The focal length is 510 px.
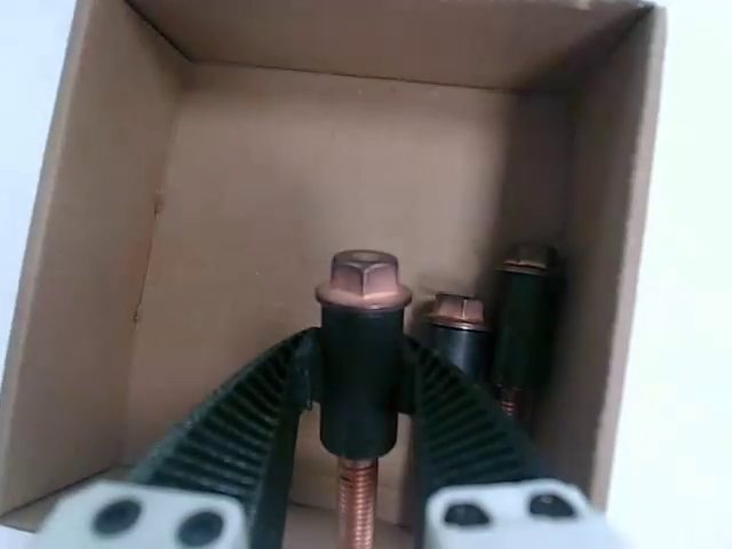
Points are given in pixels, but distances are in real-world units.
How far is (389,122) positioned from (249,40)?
5.6 cm

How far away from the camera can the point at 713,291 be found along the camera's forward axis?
0.169 meters

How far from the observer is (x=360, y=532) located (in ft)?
0.439

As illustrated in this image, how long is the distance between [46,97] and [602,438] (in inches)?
9.21

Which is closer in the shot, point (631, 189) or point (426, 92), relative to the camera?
point (631, 189)

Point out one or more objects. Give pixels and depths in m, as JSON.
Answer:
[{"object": "bolt", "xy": [363, 280], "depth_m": 0.116}, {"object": "black sleeve", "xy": [360, 399], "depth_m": 0.123}, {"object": "cardboard box", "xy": [108, 230], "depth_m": 0.171}]

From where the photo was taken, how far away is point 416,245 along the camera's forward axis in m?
0.182

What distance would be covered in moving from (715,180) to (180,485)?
0.182 m

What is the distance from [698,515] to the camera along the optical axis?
163 millimetres

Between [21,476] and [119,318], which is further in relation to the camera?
[119,318]

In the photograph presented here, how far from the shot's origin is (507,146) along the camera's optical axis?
0.181 metres

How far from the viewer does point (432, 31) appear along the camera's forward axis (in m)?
0.161

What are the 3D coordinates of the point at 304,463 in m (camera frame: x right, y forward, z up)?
(-0.025, 0.178, -0.065)

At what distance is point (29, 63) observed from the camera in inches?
8.33

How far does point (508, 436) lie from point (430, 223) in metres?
0.100

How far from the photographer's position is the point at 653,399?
16.8cm

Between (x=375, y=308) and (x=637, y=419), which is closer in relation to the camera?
(x=375, y=308)

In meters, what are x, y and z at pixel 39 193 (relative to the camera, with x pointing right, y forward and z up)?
(-0.095, 0.146, 0.023)
